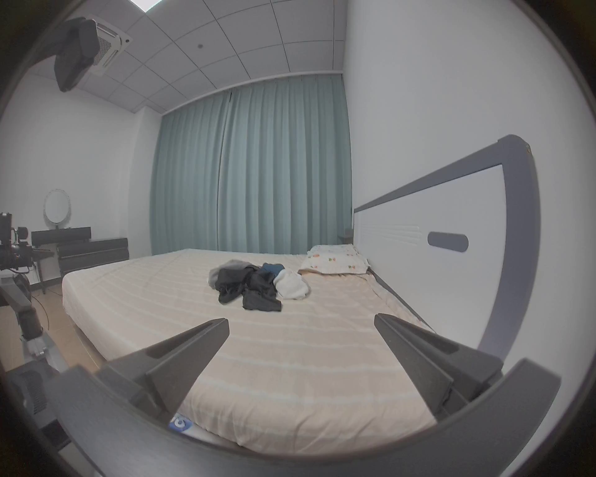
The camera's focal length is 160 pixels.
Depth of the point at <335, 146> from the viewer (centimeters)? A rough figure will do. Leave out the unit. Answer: 176
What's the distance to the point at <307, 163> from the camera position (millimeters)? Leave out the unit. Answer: 1833
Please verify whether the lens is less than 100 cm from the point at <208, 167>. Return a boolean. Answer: False
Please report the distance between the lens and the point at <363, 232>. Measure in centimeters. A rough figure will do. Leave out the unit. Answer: 114
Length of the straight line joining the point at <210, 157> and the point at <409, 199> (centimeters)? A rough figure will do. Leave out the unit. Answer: 245
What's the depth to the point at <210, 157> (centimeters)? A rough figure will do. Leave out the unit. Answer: 199
